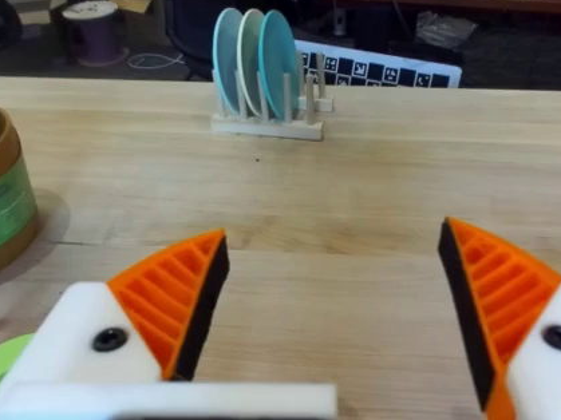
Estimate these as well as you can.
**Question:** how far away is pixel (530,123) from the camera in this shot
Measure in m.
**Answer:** Estimated at 0.538 meters.

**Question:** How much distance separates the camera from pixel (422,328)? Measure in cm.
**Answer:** It's roughly 33.8 centimeters from the lens.

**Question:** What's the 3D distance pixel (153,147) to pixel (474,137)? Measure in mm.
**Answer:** I'd say 350 millimeters.

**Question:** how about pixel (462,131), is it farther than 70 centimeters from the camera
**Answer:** nope

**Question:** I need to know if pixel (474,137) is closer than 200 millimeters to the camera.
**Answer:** nope

